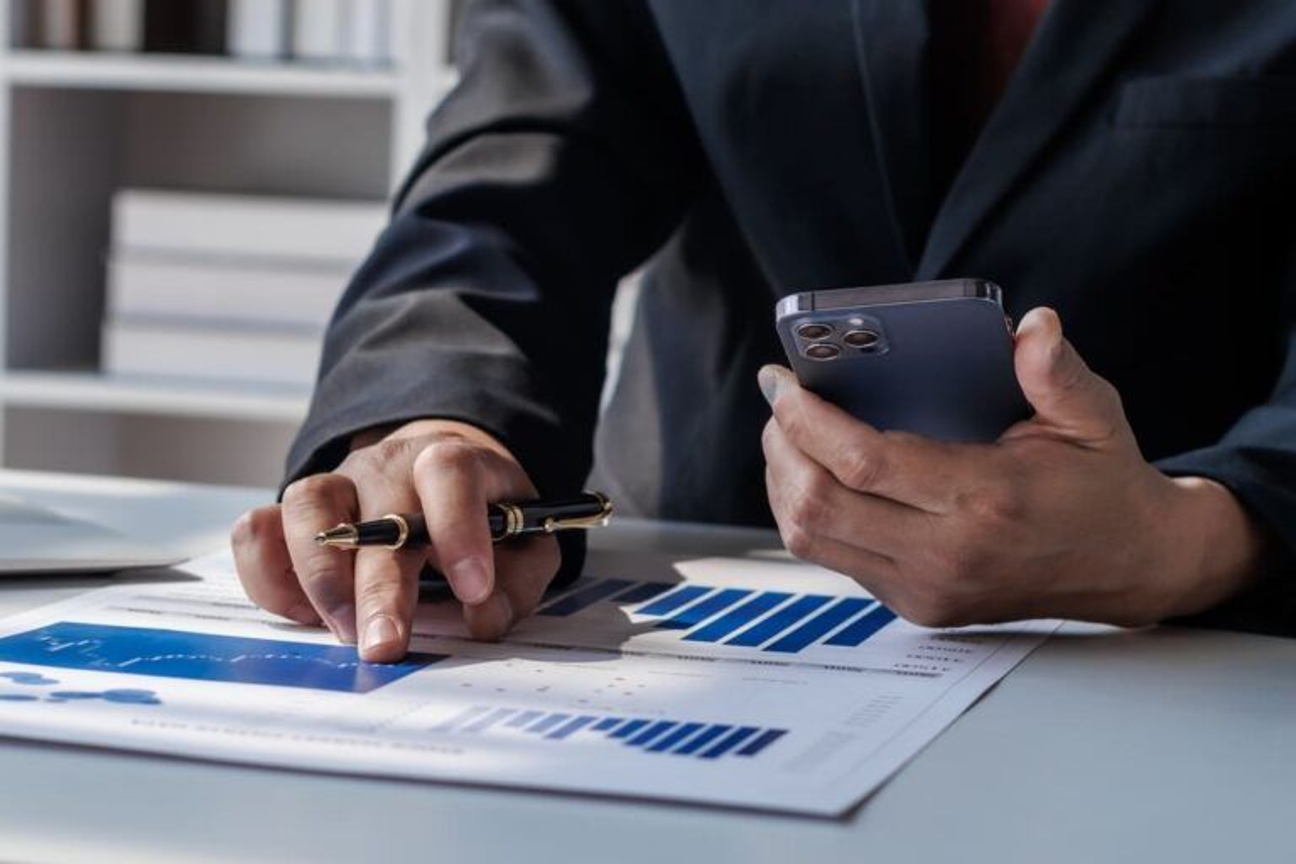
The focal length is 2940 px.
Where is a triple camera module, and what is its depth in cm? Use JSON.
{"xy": [839, 338], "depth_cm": 92.5}
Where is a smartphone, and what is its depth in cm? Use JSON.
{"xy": [910, 356], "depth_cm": 93.1}
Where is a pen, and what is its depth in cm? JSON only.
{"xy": [495, 517], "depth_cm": 99.1}
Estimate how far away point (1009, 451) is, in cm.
94.8
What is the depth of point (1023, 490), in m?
0.948
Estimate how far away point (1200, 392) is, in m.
1.202
